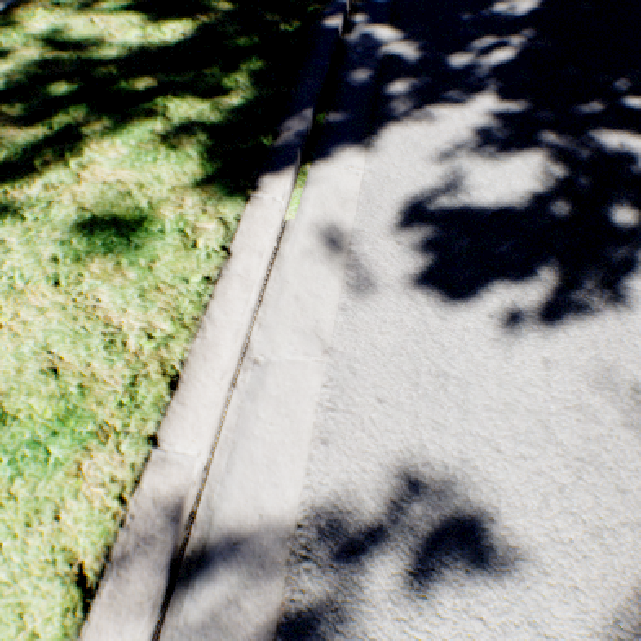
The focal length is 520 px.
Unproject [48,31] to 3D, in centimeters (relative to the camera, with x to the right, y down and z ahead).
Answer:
(-170, -181, 327)

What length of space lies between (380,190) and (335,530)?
1808mm

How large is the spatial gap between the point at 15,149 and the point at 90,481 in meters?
1.80

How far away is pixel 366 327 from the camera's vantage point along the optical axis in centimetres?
231

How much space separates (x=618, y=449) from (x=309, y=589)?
1.32 metres

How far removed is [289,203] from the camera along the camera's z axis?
107 inches

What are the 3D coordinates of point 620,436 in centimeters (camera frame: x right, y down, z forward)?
(122, 47, 209)

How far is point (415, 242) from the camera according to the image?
8.67 feet

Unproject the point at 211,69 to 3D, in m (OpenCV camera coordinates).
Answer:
(-0.67, -1.55, 3.20)

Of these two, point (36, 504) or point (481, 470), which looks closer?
point (36, 504)

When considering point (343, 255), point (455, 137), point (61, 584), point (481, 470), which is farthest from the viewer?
point (455, 137)

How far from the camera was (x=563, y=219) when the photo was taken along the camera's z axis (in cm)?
284

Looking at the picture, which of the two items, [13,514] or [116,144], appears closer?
[13,514]

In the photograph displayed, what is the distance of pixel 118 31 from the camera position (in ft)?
11.0

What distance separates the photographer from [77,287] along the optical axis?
2.16m

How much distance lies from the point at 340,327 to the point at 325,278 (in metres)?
0.28

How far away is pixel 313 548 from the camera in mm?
1765

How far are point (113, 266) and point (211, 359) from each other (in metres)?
0.63

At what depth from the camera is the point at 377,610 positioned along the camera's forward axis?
167 cm

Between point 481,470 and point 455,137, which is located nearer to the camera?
point 481,470

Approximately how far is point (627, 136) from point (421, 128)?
1420 mm

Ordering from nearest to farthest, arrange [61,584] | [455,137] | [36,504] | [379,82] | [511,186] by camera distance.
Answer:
1. [61,584]
2. [36,504]
3. [511,186]
4. [455,137]
5. [379,82]

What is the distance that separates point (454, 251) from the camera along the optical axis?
2.62m
